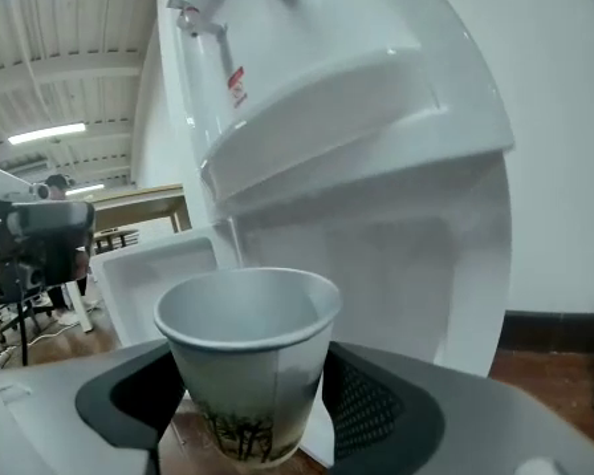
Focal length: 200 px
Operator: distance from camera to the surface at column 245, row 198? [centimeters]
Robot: 18.7 centimeters
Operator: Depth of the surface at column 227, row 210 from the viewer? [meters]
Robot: 0.218 meters
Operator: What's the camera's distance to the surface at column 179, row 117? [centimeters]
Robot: 72.7 centimeters
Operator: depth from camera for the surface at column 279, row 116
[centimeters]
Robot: 11.0 centimeters
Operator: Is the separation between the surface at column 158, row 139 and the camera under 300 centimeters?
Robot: yes
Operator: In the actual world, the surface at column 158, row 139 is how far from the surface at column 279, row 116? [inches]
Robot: 97.1 inches
